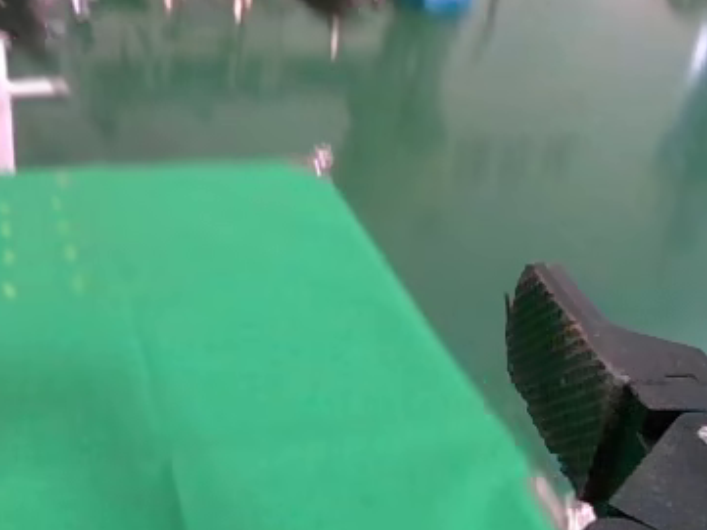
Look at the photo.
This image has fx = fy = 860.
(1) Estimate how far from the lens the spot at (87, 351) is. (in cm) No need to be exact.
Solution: Around 79cm
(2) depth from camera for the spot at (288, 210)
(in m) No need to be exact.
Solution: Around 1.01m
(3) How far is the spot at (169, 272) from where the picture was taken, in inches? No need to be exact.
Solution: Around 35in
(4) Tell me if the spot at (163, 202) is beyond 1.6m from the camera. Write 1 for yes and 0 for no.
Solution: 0
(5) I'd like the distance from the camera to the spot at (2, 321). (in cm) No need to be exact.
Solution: Around 81cm
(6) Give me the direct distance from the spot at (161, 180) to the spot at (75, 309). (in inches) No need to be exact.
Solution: Around 10in
